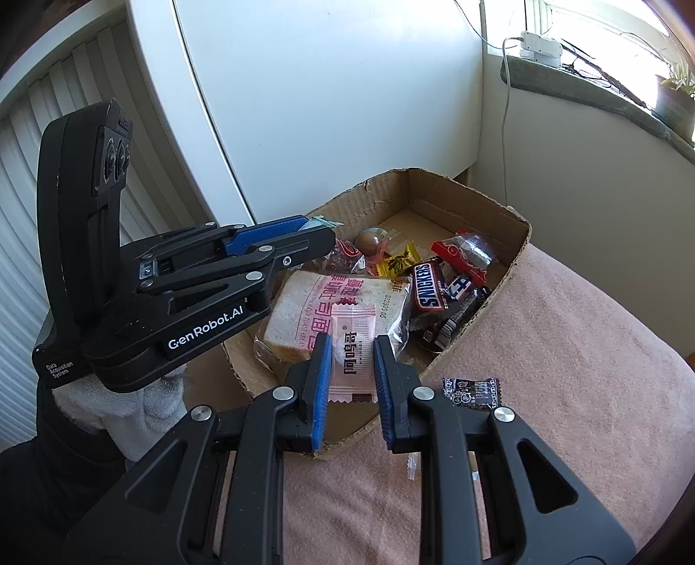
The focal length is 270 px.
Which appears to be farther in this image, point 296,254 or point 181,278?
point 296,254

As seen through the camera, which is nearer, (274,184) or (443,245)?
(443,245)

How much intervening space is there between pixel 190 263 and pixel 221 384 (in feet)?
0.427

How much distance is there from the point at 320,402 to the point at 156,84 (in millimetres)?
262

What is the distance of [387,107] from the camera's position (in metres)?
0.344

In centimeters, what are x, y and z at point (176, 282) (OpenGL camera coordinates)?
(-7.3, -0.3, -9.6)

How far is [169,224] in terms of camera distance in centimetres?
33.7

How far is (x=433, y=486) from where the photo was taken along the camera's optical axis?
44mm

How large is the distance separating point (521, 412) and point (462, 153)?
1.940 ft

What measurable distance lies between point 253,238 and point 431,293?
5.16 inches

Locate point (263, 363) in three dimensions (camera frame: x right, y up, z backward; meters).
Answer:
(-0.063, -0.066, -0.185)

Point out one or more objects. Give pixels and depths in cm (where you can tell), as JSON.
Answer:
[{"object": "pink snack packet", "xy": [353, 352], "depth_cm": 12.0}, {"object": "small black-wrapped candy", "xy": [471, 393], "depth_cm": 17.0}, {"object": "pink cover", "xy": [587, 391]}, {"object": "open cardboard box", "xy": [513, 254]}]

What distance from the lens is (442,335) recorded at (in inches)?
7.77

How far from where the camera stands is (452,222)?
28.2 cm

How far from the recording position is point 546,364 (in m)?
0.176

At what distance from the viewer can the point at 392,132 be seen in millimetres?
382

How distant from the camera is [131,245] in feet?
0.412

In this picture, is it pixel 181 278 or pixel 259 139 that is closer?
pixel 181 278
